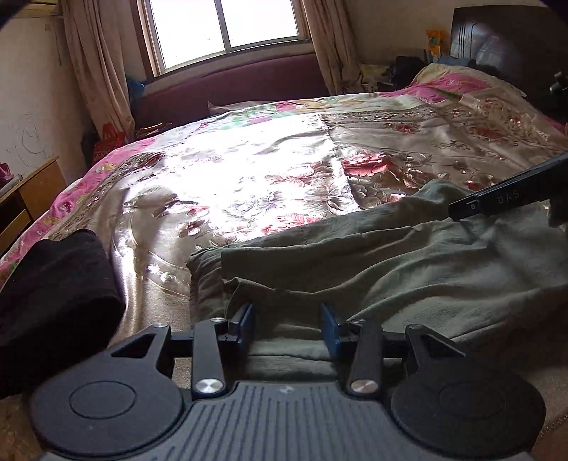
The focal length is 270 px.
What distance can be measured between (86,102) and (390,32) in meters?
2.759

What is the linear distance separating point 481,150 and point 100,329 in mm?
758

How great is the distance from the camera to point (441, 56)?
1156 mm

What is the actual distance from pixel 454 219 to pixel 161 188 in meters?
0.452

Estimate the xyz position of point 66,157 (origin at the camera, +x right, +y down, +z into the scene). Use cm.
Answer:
(-191.1, -76.4, 161.8)

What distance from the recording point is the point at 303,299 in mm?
157

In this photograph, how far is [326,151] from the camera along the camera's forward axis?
48.9cm

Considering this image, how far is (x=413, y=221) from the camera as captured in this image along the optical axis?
0.245 m

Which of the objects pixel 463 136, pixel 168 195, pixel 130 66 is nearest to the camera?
pixel 168 195

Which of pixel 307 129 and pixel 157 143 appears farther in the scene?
pixel 157 143

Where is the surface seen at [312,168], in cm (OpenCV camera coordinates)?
(4.6, -13.0, 43.1)

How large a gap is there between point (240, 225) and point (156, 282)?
0.386 ft

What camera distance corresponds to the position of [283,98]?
192.7 centimetres

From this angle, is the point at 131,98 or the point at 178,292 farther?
the point at 131,98

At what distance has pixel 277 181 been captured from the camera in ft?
1.343

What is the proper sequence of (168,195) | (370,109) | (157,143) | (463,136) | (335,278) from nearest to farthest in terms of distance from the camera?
(335,278)
(168,195)
(463,136)
(370,109)
(157,143)

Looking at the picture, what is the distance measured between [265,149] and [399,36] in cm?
206.9

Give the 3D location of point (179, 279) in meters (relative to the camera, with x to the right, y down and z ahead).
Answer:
(-0.105, 0.034, 0.246)

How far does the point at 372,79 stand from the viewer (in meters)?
1.723

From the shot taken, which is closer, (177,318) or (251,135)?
(177,318)

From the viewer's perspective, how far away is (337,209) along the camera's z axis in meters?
0.313

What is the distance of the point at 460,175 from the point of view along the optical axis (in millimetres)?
351

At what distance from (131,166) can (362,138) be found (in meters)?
0.675
